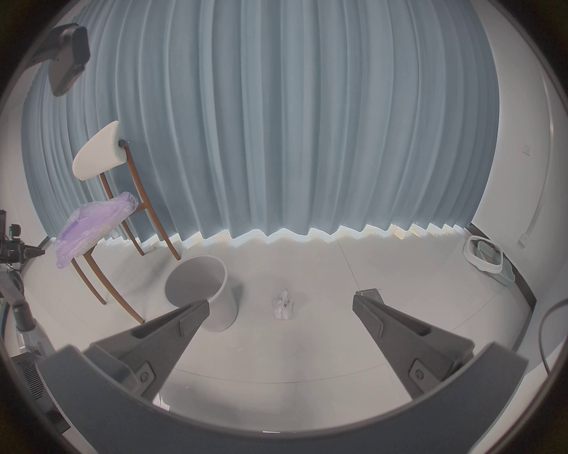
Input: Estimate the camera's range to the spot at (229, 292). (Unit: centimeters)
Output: approximately 45.9 centimeters
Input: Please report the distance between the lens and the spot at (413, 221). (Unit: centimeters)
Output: approximately 82.8 centimeters
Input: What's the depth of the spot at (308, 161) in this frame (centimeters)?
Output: approximately 65.9 centimeters
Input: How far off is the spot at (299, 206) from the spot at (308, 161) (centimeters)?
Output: approximately 24.6 centimeters
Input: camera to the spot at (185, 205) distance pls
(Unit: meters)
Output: approximately 0.808 meters
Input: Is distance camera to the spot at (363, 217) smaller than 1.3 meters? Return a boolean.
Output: true
